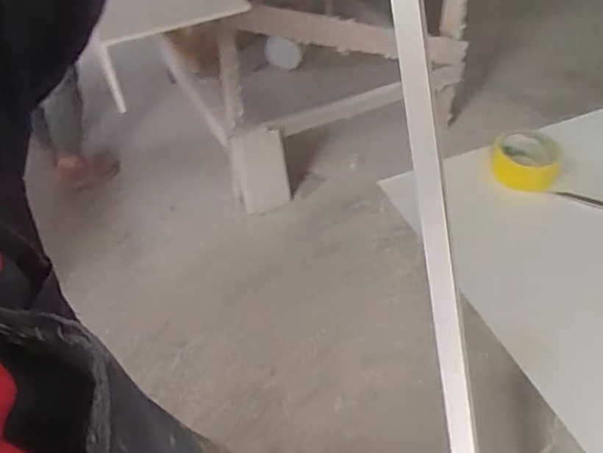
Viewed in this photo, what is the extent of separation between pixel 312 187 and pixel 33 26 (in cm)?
200.9

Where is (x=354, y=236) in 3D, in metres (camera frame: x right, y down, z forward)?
(0.191, 0.036, 2.063)

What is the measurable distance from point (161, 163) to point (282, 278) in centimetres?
90.8

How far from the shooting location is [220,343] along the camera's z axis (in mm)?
1810

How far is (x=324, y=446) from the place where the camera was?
1.509m

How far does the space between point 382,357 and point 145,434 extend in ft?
4.817

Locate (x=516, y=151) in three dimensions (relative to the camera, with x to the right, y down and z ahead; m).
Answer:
(0.330, -0.116, 0.882)

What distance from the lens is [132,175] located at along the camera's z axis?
2.537 m

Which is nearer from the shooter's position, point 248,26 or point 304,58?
point 248,26

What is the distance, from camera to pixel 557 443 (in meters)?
1.166

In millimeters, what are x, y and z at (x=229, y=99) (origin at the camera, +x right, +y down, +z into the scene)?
(-248, -435, 1971)

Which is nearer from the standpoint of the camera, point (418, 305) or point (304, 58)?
point (418, 305)

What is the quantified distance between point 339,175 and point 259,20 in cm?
78.1

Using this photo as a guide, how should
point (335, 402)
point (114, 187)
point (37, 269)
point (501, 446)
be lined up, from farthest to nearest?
1. point (114, 187)
2. point (335, 402)
3. point (501, 446)
4. point (37, 269)

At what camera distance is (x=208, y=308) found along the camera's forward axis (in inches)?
77.35

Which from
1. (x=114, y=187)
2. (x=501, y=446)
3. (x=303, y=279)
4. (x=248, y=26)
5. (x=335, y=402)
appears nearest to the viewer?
(x=501, y=446)

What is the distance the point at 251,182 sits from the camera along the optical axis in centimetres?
213.0

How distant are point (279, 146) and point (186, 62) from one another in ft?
2.986

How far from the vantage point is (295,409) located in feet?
5.224

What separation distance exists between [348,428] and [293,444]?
0.151 m

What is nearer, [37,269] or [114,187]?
[37,269]

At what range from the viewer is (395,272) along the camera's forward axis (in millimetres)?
1951

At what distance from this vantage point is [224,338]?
1.830m
